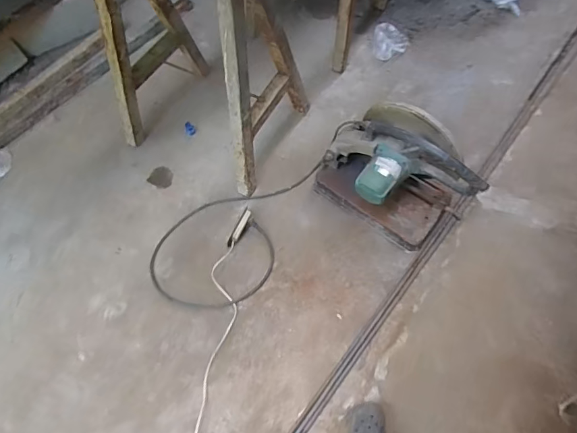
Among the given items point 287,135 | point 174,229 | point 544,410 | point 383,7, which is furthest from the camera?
point 383,7

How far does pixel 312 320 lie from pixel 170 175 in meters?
0.748

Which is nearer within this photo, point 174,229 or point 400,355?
point 400,355

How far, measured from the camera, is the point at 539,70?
180.0 centimetres

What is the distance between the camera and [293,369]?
1.356m

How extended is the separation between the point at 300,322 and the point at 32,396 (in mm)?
838

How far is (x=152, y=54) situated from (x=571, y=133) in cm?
159.2

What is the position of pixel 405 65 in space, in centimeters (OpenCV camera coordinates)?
(51.1, -66.1, 186.1)

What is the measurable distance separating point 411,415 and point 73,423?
989 mm

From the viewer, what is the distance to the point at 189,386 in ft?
4.416

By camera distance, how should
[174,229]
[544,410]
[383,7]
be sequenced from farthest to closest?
[383,7]
[174,229]
[544,410]

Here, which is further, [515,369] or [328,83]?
[328,83]

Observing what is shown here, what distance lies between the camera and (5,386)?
54.59 inches

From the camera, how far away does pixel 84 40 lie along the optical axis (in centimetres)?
200.3

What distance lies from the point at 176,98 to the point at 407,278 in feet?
3.781

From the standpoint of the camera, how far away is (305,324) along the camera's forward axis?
55.61 inches

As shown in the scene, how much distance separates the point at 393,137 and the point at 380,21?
2.881ft

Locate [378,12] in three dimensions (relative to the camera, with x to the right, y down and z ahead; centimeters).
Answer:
(42.0, -94.9, 196.2)

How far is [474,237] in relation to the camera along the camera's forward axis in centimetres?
145.6

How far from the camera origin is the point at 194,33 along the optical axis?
1.980 meters

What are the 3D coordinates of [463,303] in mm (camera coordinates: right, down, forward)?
(547, 270, 1364)

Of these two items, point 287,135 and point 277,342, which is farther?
point 287,135

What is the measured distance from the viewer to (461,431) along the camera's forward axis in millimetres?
1221
